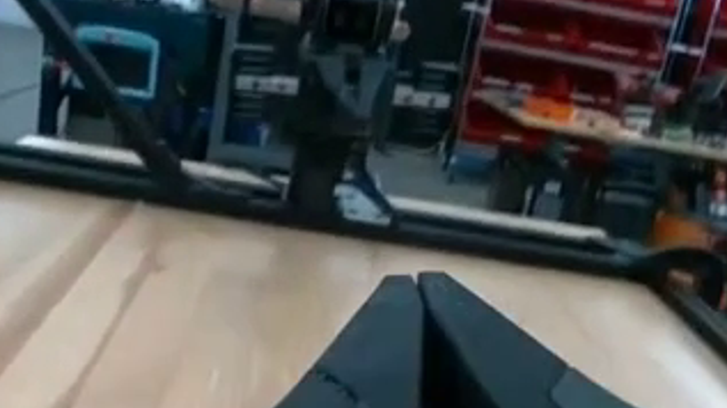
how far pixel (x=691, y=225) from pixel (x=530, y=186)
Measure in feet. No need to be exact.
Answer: 2 ft
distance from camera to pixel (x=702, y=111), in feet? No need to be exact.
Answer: 11 ft
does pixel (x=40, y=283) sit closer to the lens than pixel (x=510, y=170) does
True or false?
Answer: True
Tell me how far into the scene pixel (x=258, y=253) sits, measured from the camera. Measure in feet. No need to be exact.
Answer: 2 ft
